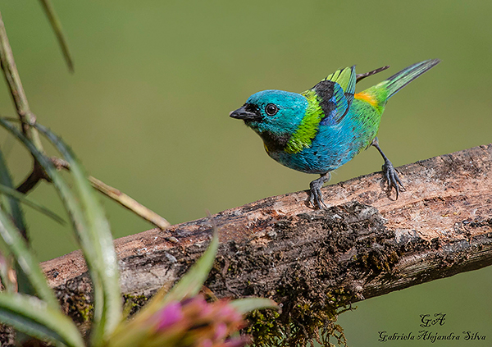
What distance is the bird from the camera at? I need it in cm. Roughly is fine. Say it as you would aloud.
thirty-eight centimetres
